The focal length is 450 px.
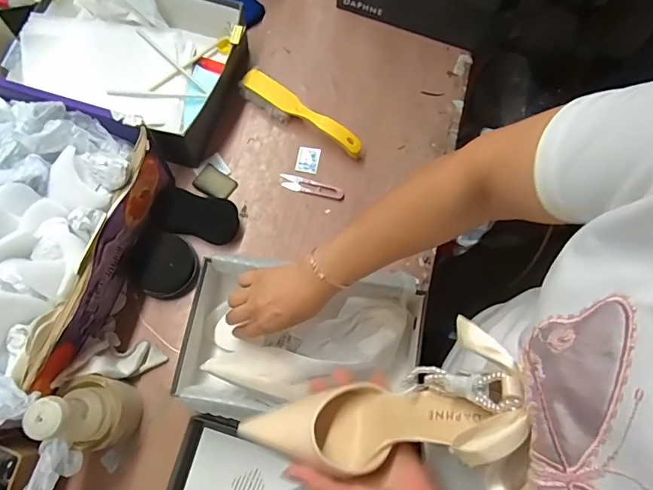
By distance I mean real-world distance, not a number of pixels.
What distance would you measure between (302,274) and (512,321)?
220 millimetres

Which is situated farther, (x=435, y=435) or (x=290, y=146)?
(x=290, y=146)

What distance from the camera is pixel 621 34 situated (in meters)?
0.965

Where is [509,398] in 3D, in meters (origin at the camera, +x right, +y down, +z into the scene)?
(0.121, 0.102, 0.307)

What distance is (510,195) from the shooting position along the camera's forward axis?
38.8 centimetres

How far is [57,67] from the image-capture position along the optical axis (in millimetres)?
687

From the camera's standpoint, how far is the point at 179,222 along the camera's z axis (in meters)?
0.680

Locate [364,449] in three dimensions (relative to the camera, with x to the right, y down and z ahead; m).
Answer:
(0.032, 0.177, 0.395)

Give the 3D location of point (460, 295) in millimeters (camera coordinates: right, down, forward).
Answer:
(376, 144, 1306)

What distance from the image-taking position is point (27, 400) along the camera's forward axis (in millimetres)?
451

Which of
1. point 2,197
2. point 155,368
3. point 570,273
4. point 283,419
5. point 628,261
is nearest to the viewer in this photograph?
point 628,261

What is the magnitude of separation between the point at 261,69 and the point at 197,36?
14.5 cm

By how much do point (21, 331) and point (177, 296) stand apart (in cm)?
20.0

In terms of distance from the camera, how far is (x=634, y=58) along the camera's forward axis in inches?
39.76

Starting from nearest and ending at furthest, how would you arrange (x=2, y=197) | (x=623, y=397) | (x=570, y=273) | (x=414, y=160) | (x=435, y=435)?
(x=623, y=397) → (x=570, y=273) → (x=435, y=435) → (x=2, y=197) → (x=414, y=160)

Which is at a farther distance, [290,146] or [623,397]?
[290,146]

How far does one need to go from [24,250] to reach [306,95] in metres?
0.478

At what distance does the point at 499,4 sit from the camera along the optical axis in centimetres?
69.7

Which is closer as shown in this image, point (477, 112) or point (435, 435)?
point (435, 435)

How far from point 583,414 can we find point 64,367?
54.3 cm

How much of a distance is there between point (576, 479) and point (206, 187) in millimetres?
597

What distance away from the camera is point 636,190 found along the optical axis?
26.0 centimetres

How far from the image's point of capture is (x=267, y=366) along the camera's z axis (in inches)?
21.35
